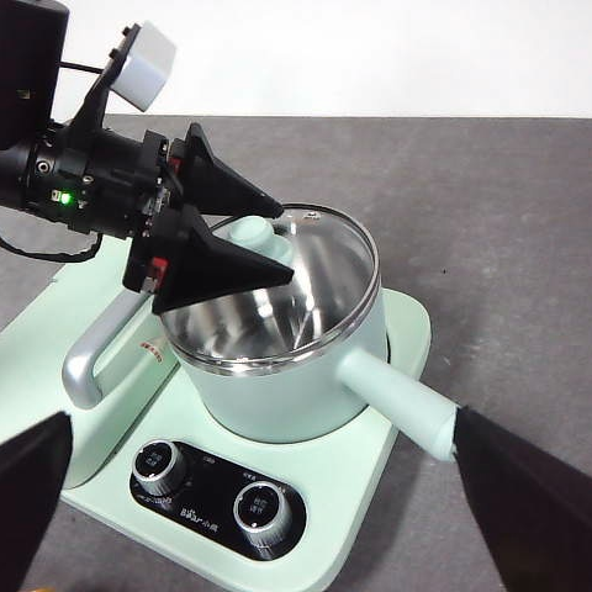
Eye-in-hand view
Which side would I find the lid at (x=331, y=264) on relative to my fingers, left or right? Relative to the end effector, the lid at (x=331, y=264) falls on the right.
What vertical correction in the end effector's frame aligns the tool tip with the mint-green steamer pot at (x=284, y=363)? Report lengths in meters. In the end effector's frame, the vertical correction needed to align with the mint-green steamer pot at (x=284, y=363) is 0.09m down.
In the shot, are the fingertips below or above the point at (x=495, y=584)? The fingertips appear above the point at (x=495, y=584) in the shot.
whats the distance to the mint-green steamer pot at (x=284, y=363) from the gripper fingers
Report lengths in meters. From the end effector fingertips to the mint-green steamer pot at (x=284, y=363) it is 0.21m.
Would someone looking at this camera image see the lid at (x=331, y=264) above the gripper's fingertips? Yes.
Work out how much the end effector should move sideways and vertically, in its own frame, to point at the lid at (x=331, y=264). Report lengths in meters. To line the gripper up with the lid at (x=331, y=264) in its own frame, it should move 0.05m right and 0.06m down.
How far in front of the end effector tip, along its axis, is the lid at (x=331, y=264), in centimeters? The approach-axis offset between the TCP and the lid at (x=331, y=264) is 28cm.
